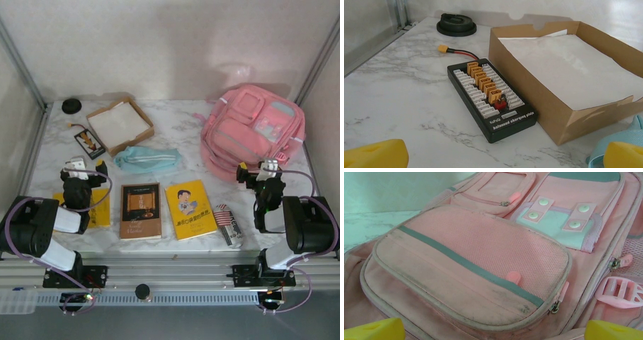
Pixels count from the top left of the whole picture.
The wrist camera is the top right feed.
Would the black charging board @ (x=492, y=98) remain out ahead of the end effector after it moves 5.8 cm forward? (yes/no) Yes.
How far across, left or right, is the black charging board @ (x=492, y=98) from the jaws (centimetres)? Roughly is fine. 2 left
